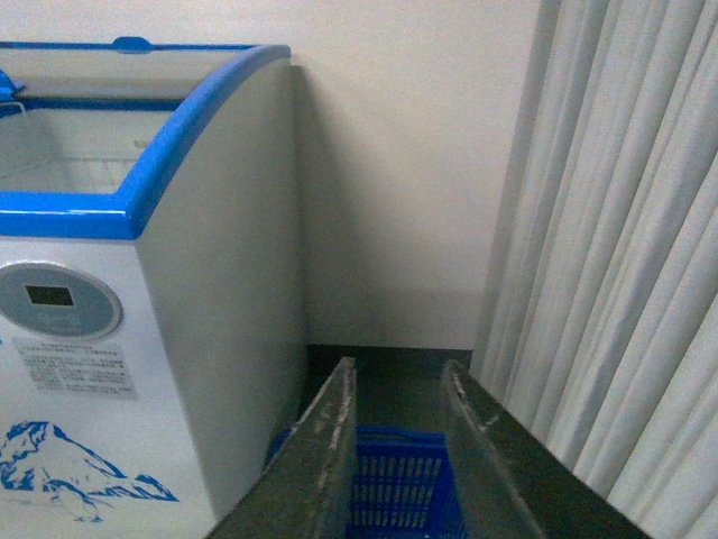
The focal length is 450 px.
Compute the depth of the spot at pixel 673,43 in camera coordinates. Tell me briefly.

Depth: 339 mm.

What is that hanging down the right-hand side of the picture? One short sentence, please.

It is a pale curtain hanging in vertical folds.

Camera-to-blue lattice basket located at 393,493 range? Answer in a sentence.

I'd say 764 mm.

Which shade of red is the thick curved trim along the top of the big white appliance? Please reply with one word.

Blue

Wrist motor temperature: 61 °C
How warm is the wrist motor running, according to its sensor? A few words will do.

It reads 61 °C.

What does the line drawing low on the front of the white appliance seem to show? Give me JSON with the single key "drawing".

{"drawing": "mountain peaks"}

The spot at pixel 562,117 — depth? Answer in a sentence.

I'd say 546 mm.

